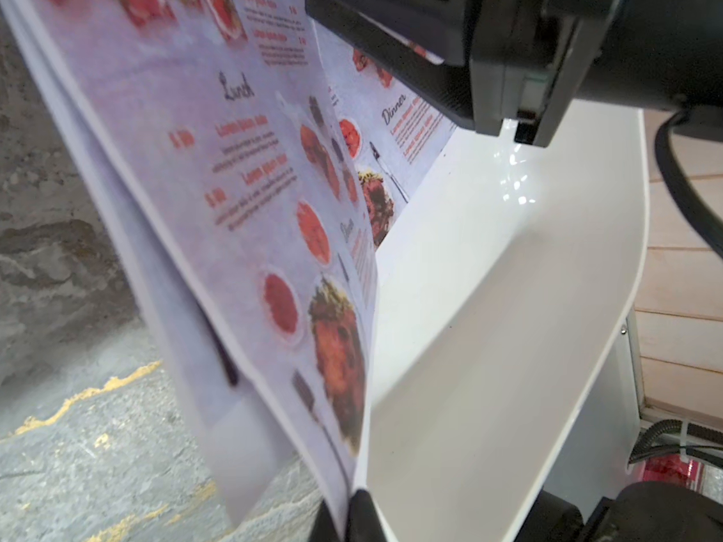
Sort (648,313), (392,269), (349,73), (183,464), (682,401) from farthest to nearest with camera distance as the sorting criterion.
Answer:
(682,401), (648,313), (392,269), (349,73), (183,464)

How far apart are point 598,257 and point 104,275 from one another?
26.1 cm

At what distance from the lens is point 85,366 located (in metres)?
0.13

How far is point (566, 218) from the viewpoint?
0.918 ft

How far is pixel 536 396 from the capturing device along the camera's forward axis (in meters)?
0.22

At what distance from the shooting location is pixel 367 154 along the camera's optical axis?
7.93 inches

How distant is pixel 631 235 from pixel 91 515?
0.948 feet

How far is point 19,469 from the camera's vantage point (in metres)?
0.12

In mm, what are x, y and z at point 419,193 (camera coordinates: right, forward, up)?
(30, 229, 38)

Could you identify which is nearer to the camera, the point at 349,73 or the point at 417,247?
the point at 349,73

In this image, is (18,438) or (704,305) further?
(704,305)

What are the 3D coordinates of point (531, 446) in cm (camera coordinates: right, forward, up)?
(7.6, 19.6, -7.4)

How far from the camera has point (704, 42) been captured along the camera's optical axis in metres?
0.10

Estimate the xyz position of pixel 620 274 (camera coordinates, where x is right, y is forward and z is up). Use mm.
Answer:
(150, 256, -2)

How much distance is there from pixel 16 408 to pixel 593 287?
274 millimetres

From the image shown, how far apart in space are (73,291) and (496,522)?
173 millimetres

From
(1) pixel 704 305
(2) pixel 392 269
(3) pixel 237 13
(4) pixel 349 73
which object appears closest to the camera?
(3) pixel 237 13

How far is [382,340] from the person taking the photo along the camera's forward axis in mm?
221

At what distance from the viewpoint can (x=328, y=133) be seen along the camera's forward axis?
15.9 centimetres

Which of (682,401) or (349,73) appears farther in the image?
(682,401)

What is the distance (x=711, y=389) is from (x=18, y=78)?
2.021ft

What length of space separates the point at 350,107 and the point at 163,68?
0.394 feet

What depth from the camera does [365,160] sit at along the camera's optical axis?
0.659 ft
